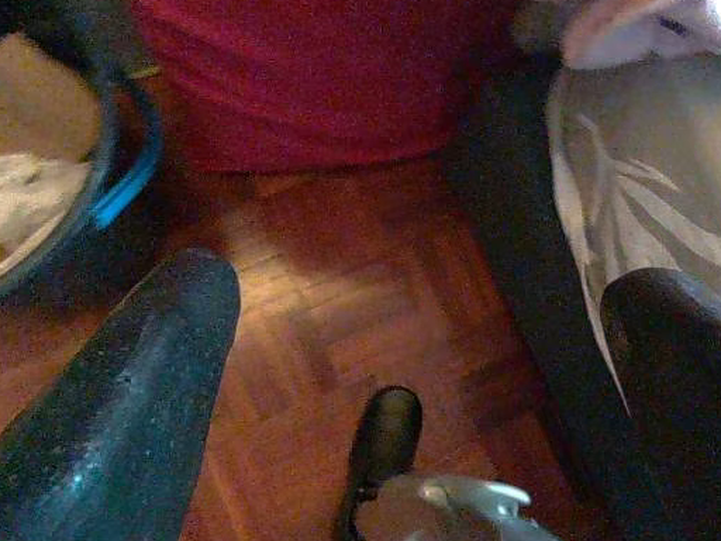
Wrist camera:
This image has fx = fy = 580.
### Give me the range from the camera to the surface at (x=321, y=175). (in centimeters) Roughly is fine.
About 72 cm.

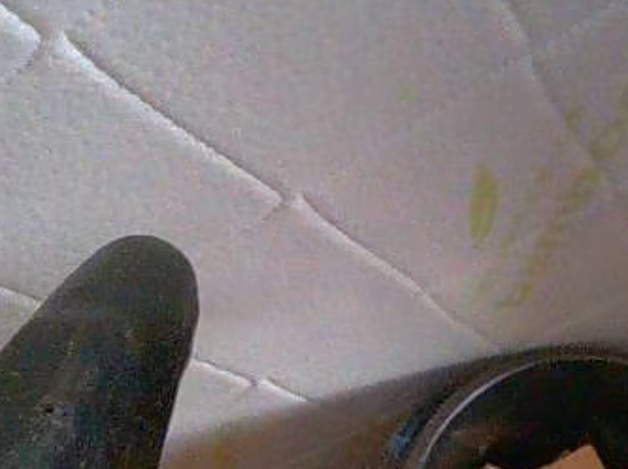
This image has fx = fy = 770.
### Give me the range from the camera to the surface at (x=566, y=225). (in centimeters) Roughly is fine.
About 36 cm.

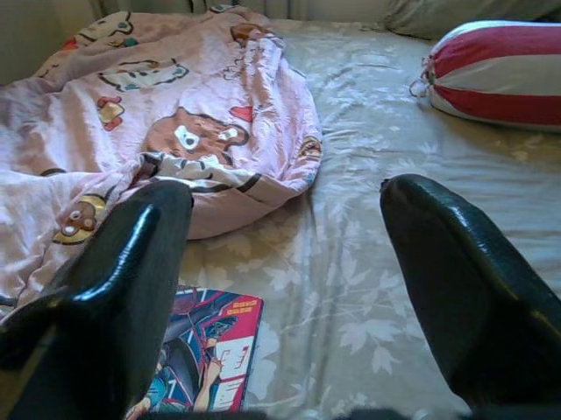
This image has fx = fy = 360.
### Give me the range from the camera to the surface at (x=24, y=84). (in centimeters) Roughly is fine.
About 76 cm.

